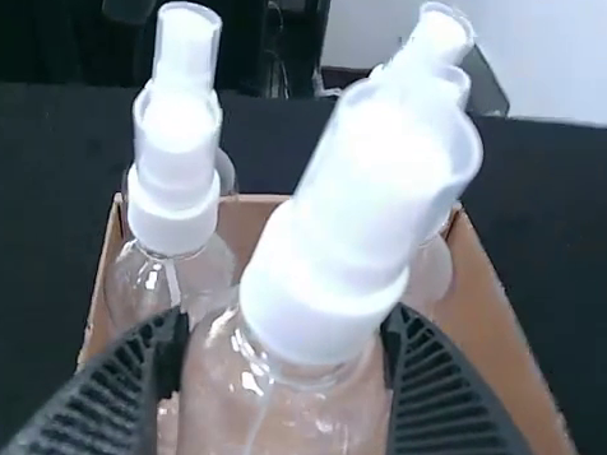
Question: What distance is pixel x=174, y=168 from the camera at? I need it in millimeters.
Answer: about 129 mm

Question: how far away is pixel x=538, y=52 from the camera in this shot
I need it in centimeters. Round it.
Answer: about 105 cm

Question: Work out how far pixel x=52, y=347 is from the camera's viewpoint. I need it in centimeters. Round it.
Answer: about 25 cm

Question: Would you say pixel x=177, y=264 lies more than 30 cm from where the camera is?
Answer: no

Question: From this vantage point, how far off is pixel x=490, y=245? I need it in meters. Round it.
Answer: about 0.32 m

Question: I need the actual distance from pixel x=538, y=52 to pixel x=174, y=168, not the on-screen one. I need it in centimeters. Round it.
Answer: about 106 cm

